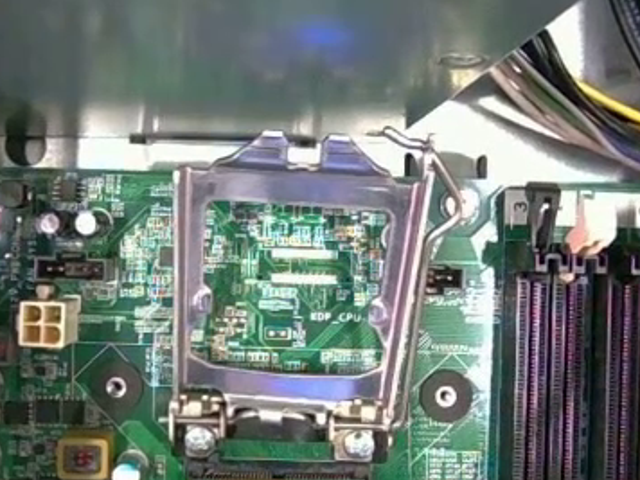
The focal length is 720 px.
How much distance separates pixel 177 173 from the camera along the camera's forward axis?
132 mm

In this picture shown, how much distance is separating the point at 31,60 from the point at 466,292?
0.11 metres

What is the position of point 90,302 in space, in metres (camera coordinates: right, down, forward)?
(-0.053, 0.015, 0.160)

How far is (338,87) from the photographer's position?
0.379ft

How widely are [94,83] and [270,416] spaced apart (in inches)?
3.27

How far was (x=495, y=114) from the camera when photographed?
179 millimetres

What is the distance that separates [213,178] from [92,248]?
44 millimetres

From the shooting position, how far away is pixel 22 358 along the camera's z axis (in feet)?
0.52

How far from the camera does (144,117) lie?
0.469 feet

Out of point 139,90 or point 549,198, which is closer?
point 139,90

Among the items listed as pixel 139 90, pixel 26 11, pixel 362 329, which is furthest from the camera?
pixel 362 329

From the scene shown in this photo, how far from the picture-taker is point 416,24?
0.08 m

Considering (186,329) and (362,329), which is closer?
(186,329)

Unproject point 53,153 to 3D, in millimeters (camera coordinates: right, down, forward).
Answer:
(-64, -21, 166)

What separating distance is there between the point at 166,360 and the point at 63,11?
0.325 feet

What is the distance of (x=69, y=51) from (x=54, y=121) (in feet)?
0.18

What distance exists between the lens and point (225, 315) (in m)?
0.16

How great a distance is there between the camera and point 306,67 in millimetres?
103

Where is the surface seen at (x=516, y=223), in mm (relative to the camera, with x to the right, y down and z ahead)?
(44, -4, 168)

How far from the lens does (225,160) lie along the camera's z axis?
5.21 inches

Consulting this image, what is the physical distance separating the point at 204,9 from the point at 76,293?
10.0cm

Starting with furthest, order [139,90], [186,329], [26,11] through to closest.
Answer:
[186,329] > [139,90] > [26,11]

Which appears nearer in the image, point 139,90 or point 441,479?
point 139,90
